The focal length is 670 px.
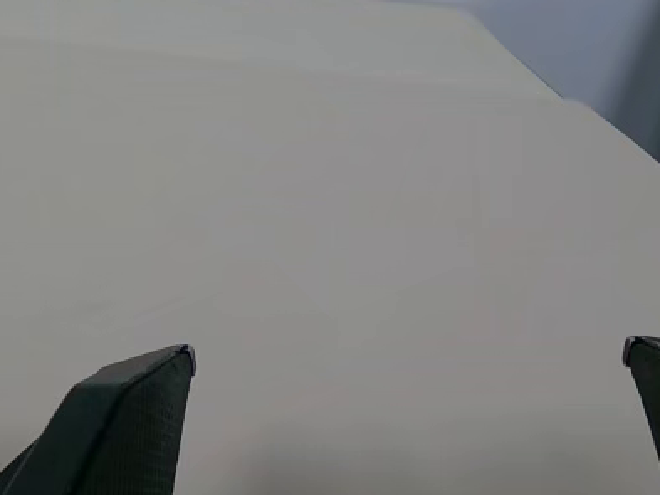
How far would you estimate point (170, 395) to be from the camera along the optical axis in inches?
3.64

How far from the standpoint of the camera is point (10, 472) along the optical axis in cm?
7.0

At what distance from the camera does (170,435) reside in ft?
0.304

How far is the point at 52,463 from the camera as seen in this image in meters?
0.065

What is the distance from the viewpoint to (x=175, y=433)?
0.096 meters

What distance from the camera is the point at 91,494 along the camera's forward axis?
0.065 metres

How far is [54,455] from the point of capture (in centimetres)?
6.6

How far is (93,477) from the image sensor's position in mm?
65
